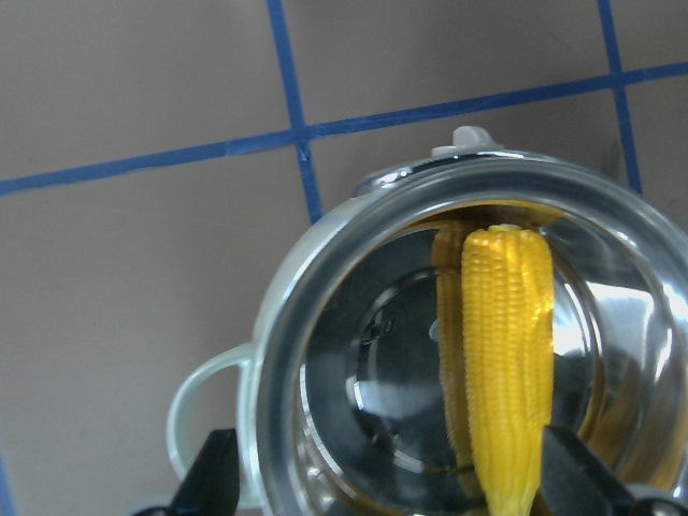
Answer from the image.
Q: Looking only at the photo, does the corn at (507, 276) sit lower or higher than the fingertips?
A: higher
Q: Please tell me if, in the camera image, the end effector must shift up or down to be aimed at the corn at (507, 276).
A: up
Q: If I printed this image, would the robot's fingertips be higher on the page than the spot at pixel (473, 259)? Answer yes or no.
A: no
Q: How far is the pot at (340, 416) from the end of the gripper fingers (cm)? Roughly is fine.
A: approx. 15 centimetres
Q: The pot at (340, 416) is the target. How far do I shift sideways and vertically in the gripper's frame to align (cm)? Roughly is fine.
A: left: 2 centimetres, down: 5 centimetres
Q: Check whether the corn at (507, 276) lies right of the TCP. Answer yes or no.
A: yes
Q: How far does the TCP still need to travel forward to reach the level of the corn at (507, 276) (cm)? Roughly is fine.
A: approx. 11 centimetres
